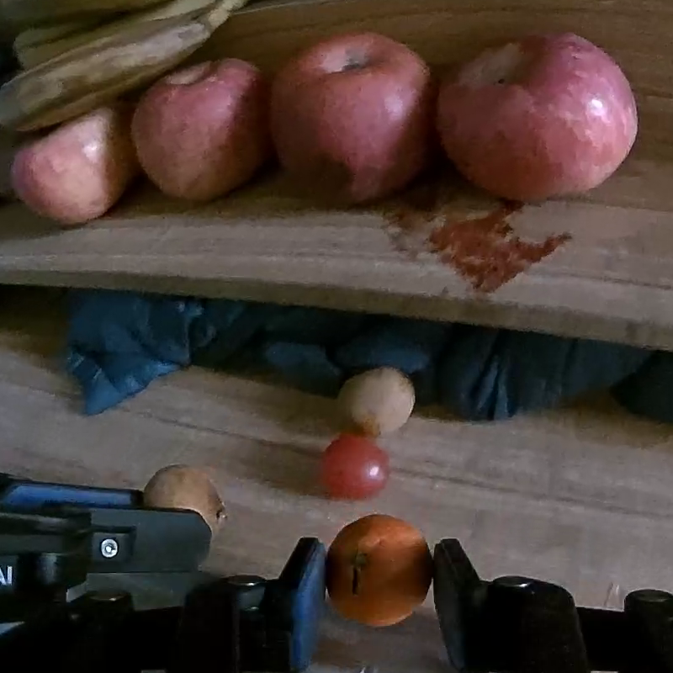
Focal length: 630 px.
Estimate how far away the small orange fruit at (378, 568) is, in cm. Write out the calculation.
Real size ≈ 2.7 cm
Edge pixels: (376, 627), (381, 514)
Apparent size = √((381 - 376)² + (627 - 514)²) = 113 px
Distance from the camera = focal length × real size / apparent size = 630 × 2.7 / 113 = 15.1 cm
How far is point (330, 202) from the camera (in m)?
0.244
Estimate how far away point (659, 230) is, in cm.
19.8
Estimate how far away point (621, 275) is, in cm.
19.0
